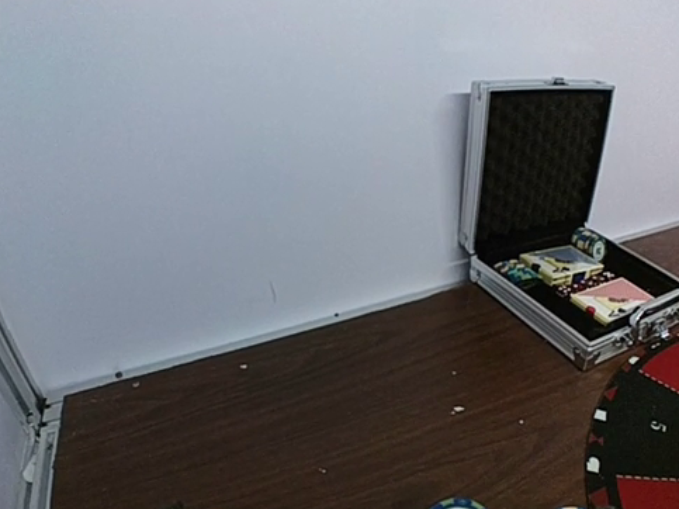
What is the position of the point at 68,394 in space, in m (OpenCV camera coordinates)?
(-0.293, 0.141, 0.436)

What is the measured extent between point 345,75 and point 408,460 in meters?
0.360

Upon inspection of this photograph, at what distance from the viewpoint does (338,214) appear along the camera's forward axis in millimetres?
510

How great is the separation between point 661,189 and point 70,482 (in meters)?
0.914

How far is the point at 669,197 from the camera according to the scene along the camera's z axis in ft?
2.284

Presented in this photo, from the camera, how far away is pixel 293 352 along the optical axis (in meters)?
0.472

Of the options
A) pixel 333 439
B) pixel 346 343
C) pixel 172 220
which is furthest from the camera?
pixel 346 343

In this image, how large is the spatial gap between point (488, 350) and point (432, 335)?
0.062 metres

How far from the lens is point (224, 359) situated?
1.550 ft

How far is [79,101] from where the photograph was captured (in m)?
0.378

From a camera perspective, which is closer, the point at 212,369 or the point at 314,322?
the point at 212,369

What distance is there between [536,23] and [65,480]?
68.8 cm

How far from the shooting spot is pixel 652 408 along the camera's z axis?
0.336m

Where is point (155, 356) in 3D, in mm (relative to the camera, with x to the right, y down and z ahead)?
(-208, 110, 497)

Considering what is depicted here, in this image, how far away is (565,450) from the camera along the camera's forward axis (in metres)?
0.318

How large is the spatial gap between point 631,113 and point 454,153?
0.324 m

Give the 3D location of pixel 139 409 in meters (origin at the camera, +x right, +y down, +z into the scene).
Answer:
(-0.195, 0.144, 0.411)

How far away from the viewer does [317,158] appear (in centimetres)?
47.8

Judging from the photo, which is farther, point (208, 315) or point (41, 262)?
point (208, 315)

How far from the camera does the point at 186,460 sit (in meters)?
0.351

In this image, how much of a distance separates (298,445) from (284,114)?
0.997 feet

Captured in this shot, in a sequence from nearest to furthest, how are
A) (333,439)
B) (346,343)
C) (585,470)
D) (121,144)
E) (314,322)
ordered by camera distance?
(585,470), (333,439), (121,144), (346,343), (314,322)
